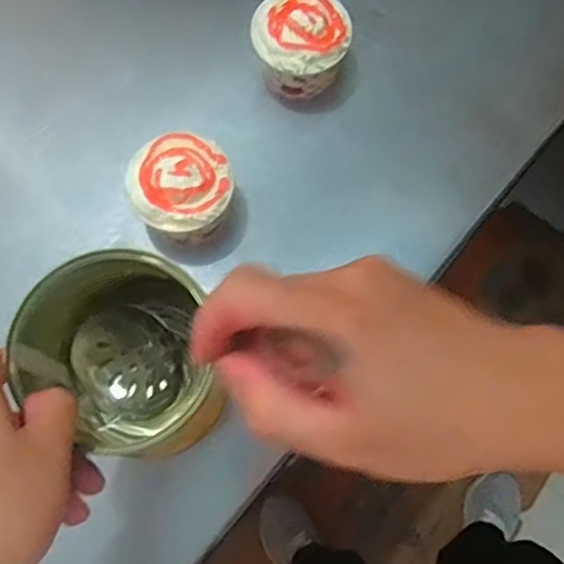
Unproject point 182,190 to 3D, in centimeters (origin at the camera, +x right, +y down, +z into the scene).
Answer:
(-7.3, -6.7, 46.6)

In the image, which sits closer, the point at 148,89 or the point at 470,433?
the point at 470,433

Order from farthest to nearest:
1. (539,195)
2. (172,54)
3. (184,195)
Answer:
(539,195), (172,54), (184,195)

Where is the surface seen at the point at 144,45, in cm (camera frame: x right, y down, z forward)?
(-14.1, -24.3, 65.0)

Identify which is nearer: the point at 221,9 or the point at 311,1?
the point at 311,1

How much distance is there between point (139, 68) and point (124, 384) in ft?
1.29

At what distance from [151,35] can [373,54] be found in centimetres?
23.4

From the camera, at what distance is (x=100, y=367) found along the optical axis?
1.298ft

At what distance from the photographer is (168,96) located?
2.162 ft

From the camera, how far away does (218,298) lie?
0.22 m

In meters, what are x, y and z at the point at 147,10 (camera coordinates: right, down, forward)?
(-0.137, -0.275, 0.642)

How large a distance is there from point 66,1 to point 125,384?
44.8 cm

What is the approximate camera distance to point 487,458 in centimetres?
21.5

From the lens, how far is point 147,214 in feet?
1.55

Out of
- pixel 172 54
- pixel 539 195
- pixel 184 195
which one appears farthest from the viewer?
pixel 539 195

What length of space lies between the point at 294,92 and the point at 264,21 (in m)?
0.06

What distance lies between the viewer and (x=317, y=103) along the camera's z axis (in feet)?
1.84

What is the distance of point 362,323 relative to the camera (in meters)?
0.21

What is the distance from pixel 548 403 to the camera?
22.2 cm

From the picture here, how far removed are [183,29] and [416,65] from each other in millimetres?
239

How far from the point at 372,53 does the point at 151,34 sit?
23.3 centimetres

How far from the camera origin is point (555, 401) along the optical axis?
22.4 cm
